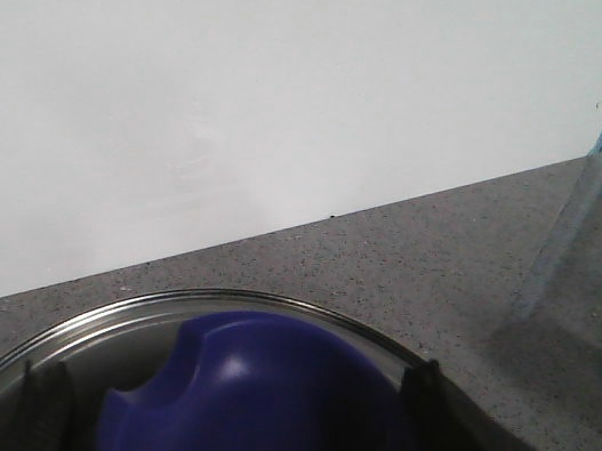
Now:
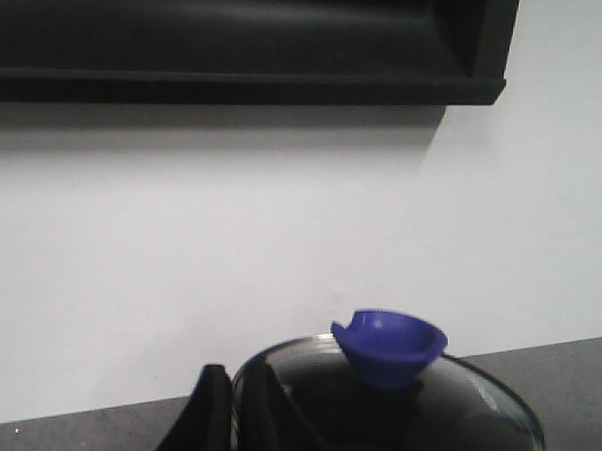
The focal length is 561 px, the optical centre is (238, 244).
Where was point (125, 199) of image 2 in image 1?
out of view
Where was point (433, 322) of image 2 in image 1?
[336, 172]
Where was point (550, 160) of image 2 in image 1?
out of view
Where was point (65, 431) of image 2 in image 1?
out of view
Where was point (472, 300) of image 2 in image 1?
[389, 140]
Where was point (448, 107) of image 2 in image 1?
out of view
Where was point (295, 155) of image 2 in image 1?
out of view
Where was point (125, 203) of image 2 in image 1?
out of view
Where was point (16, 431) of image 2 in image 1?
out of view
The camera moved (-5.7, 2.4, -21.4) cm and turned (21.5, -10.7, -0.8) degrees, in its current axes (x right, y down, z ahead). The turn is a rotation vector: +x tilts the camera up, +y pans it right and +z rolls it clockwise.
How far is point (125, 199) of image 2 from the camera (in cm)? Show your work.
Match in image 1: out of view, so can't triangulate
Depth ~ 49.6 cm
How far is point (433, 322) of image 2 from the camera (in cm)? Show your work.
Match in image 1: (336, 172)
Lens distortion: small
With the camera's turn undone = (336, 172) rotated by (-21.5, 10.7, 0.8) degrees = (454, 391)
Shift in y = 391 - 322 = 69 px
Pixels from centre = 391 - 244 = 147 px
Depth = (focal length * move down - pixels from centre * move ahead) / shift = (561 * 2.4 - 147 * (-21.4)) / 69 = (1346.4 - (-3145.8)) / 69 = 4492.2 / 69 = 65.1 cm
